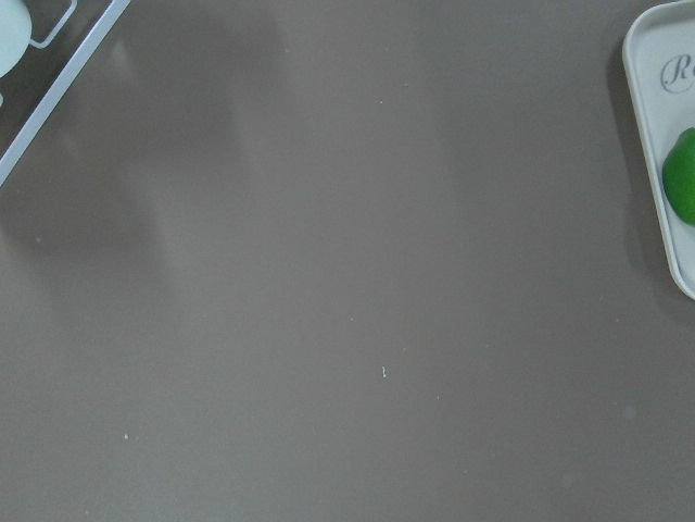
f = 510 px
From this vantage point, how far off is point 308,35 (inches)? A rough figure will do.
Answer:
15 inches
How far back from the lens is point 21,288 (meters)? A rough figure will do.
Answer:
0.36 meters
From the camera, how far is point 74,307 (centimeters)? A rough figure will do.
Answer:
36 centimeters
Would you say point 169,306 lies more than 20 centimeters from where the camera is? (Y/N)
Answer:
Y
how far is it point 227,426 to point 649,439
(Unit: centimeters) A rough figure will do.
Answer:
31 centimeters
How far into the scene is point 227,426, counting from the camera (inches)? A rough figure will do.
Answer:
14 inches
